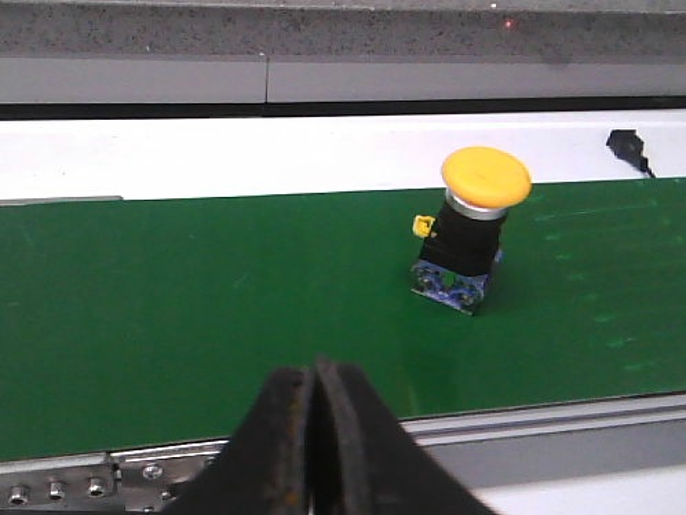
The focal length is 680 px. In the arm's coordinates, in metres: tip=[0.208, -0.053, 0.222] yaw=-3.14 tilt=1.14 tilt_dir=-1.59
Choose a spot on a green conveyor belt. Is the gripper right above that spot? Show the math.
Green conveyor belt: pixel (108, 325)
Going straight down, the gripper lands: below the image
Offset right in the image ≈ -0.080 m
Offset up in the image ≈ 0.139 m
Image right, in the arm's axes = (cos(yaw), sin(yaw)) = (cos(-3.14), sin(-3.14)) = (-1.000, -0.002)
Image up, in the arm's axes = (-sin(yaw), cos(yaw)) = (0.002, -1.000)
Move = offset right × image right + offset up × image up = -0.080 × (-1.000, -0.002) + 0.139 × (0.002, -1.000) = (0.080, -0.139) m
New position = tip + move = (0.208, -0.053) + (0.080, -0.139) = (0.288, -0.192) m
Length of the move = √(0.080² + (-0.139)²) = 0.160 m
Lined up (within 0.02 m)? 0.160 ≥ 0.02, so no
